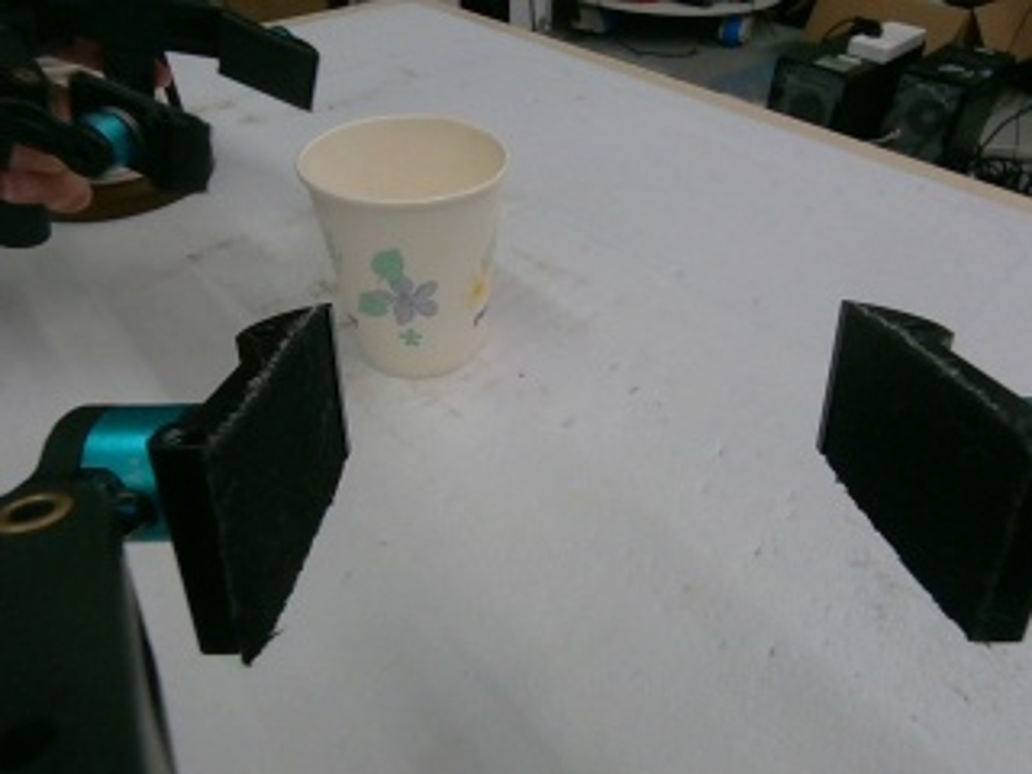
the cup max extent: 3.9 inches
